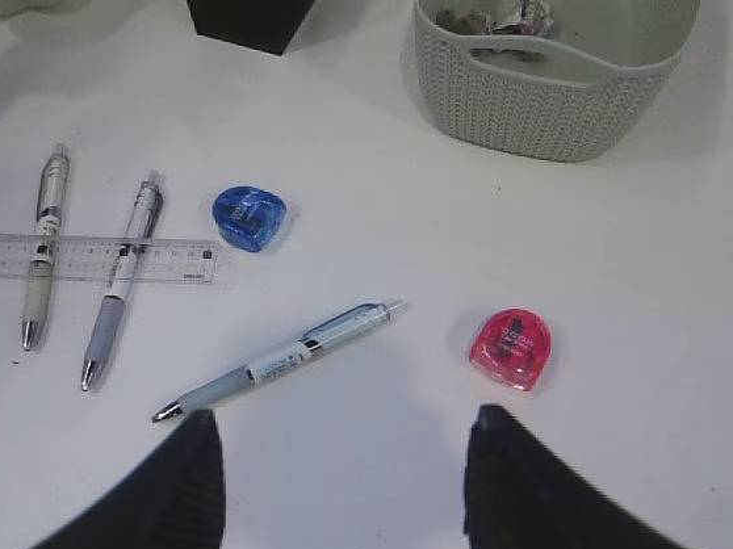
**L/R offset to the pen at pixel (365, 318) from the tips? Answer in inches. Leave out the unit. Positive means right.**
+0.7

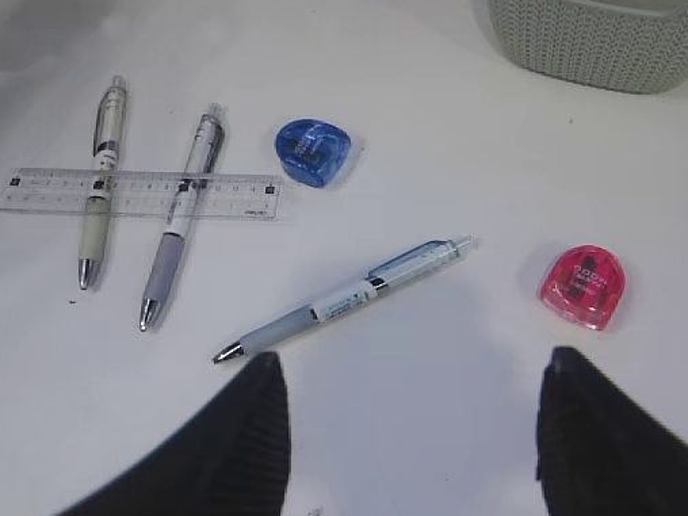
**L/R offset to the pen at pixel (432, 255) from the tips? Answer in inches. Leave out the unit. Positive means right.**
+0.7

